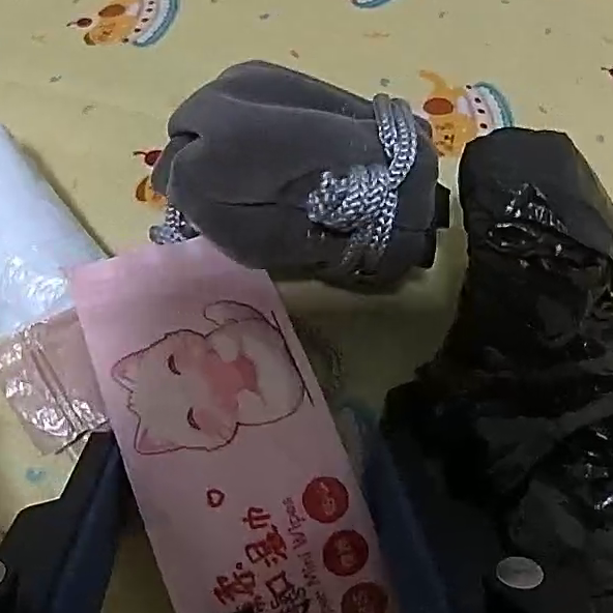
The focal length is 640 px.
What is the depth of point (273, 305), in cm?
12.7
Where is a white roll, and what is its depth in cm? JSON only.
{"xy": [7, 242], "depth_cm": 13.3}
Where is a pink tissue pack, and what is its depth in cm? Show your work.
Location: (238, 467)
Endpoints: (136, 501), (335, 430)
Size in pixels = sqrt((335 - 136)**2 + (501 - 430)**2) = 211 px
True size ~ 3.9 cm
Distance from the camera = focal length * true size / size in pixels = 640 * 3.9 / 211 = 11.8 cm
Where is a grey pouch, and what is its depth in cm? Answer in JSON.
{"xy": [301, 177], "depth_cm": 11.5}
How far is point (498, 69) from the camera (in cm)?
18.9
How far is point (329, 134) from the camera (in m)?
0.119
